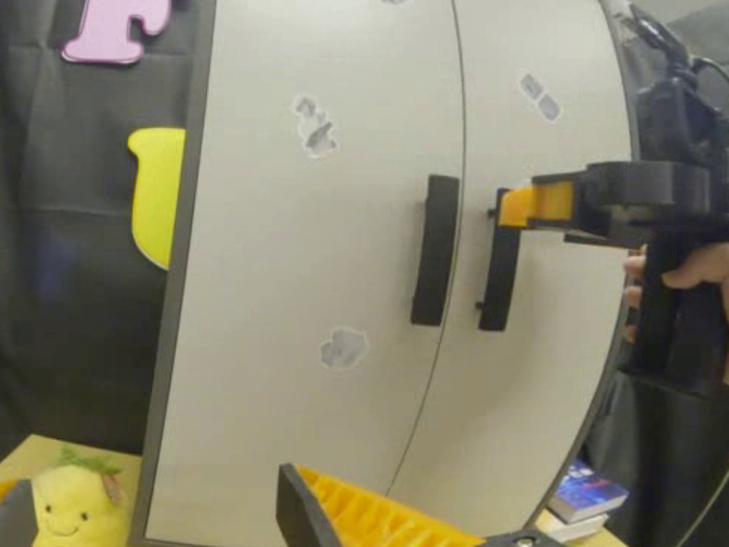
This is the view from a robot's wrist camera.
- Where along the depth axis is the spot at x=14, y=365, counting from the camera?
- 0.784 metres.
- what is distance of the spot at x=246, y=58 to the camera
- 0.418 metres.
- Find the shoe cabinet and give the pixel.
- x=374, y=209
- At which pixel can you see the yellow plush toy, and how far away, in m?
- x=81, y=517, 0.450 metres
